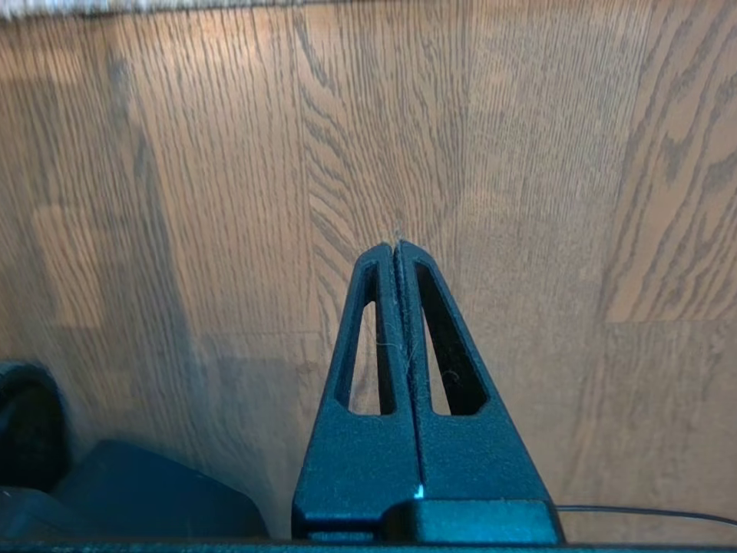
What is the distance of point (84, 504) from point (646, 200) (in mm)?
525

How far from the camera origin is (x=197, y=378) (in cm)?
47.3

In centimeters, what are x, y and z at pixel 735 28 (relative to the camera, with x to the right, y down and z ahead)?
(25.3, -17.2, 35.0)

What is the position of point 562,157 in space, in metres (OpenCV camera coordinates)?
(0.148, -0.091, 0.384)

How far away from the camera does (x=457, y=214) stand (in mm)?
403

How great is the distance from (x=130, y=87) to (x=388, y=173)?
0.669 feet

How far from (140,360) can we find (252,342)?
0.112m

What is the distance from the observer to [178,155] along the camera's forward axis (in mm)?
385

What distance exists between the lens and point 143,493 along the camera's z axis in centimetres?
45.2

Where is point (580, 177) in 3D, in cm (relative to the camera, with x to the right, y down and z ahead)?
(16.5, -7.7, 39.1)

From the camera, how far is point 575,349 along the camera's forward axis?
456mm

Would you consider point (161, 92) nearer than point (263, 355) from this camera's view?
Yes

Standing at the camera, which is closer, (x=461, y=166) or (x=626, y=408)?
(x=461, y=166)

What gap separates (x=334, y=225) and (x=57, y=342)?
290 mm

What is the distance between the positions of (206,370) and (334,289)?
152 mm

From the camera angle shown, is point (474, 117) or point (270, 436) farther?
point (270, 436)

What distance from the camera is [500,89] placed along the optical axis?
1.193 feet

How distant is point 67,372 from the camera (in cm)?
47.3

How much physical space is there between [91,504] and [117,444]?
0.076 meters

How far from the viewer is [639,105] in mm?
370

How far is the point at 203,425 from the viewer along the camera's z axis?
49.6 centimetres
